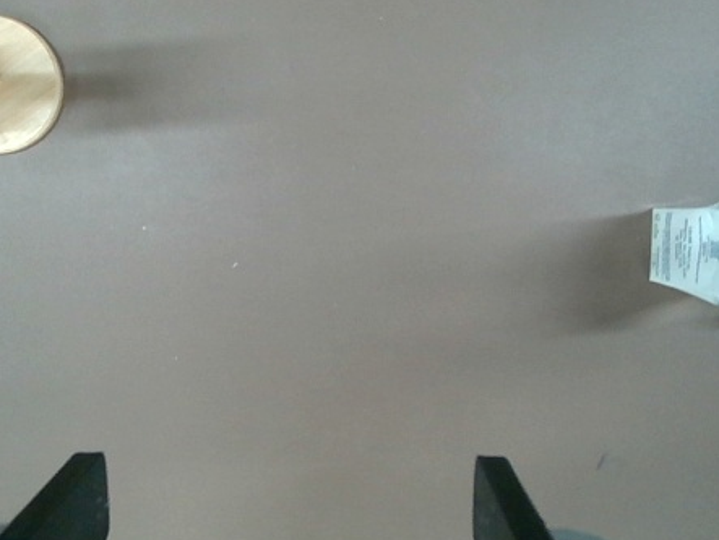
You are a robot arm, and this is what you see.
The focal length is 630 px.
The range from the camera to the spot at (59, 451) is 60.4 cm.
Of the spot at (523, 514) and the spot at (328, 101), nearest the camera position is the spot at (523, 514).
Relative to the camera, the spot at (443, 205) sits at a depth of 60.0 cm.
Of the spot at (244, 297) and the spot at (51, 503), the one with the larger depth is the spot at (244, 297).
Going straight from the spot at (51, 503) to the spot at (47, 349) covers 52.5 cm.
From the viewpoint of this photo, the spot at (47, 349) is 59.2 cm away.
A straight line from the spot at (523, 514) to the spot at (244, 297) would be 49.6 cm long.
